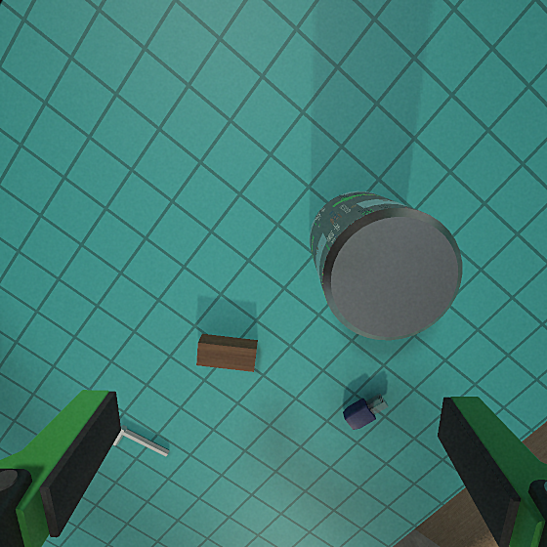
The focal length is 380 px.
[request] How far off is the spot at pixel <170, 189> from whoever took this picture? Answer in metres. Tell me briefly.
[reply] The spot at pixel <170, 189> is at a depth of 0.30 m.
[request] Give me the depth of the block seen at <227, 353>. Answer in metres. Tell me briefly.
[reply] Seen from the camera, the block seen at <227, 353> lies at a depth of 0.32 m.
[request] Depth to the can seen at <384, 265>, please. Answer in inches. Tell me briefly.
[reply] From where the picture was taken, the can seen at <384, 265> is about 8 in away.
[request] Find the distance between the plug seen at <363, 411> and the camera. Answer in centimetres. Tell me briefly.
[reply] Looking through the camera, the plug seen at <363, 411> is about 34 cm away.
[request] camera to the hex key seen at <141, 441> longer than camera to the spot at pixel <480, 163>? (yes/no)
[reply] yes
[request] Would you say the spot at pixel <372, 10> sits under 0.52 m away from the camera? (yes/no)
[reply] yes
